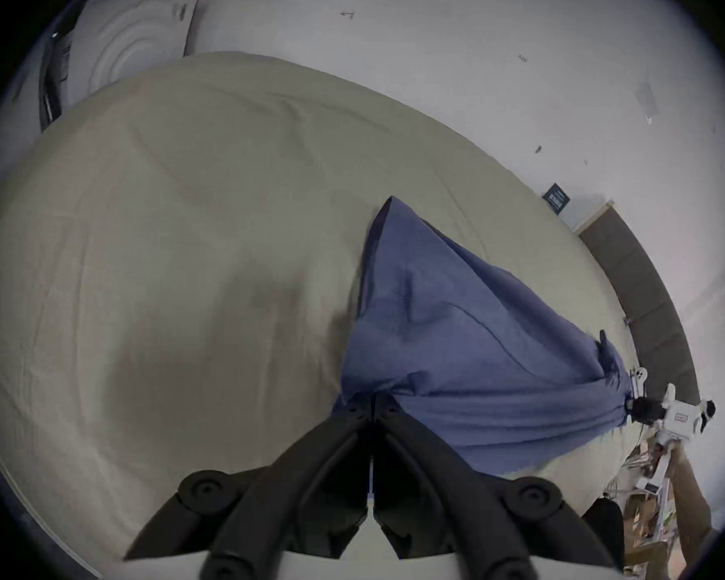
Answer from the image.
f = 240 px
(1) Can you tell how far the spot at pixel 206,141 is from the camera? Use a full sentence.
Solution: The camera depth at the spot at pixel 206,141 is 0.169 m.
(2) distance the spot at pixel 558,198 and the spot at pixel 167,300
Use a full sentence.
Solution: The actual distance between the spot at pixel 558,198 and the spot at pixel 167,300 is close to 1.500 m.
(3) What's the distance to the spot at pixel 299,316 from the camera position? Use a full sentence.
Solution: Along the camera's viewing axis, the spot at pixel 299,316 is 0.131 m out.
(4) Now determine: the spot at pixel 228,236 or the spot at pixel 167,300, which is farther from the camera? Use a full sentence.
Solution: Between the spot at pixel 228,236 and the spot at pixel 167,300, the one lying at greater depth is the spot at pixel 228,236.
